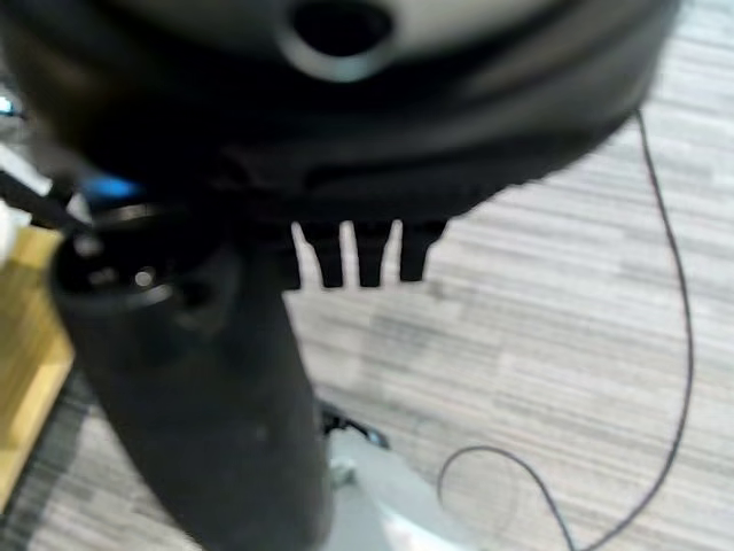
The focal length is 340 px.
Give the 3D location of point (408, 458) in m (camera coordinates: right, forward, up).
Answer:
(0.055, 0.491, -0.244)

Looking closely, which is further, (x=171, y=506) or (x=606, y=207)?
(x=606, y=207)

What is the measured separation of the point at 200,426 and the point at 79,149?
0.062 meters

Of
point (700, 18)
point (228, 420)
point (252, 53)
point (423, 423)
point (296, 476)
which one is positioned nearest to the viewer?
point (252, 53)

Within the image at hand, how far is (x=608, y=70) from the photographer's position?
0.162 ft

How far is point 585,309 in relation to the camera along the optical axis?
1.784 ft

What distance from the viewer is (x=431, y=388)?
20.58 inches

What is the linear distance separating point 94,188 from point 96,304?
0.021 meters

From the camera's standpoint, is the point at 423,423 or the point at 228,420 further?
the point at 423,423

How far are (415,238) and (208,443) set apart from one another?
3.02 inches

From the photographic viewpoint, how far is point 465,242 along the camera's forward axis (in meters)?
0.599

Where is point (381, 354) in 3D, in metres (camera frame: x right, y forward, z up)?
(0.018, 0.547, -0.106)

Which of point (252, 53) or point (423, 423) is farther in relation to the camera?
point (423, 423)

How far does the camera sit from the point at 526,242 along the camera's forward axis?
58.8 cm

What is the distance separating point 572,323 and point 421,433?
0.289m

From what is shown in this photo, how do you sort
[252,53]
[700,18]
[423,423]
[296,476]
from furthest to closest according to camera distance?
[700,18] → [423,423] → [296,476] → [252,53]

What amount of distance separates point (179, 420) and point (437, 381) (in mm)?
483

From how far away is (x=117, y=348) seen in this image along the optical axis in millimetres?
68

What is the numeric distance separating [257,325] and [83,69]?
6.1 cm

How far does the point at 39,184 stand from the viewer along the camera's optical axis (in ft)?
1.698

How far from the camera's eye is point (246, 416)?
0.089 meters

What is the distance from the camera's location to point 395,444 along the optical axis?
1.641 feet

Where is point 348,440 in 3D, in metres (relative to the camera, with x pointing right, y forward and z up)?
(-0.026, 0.395, -0.175)
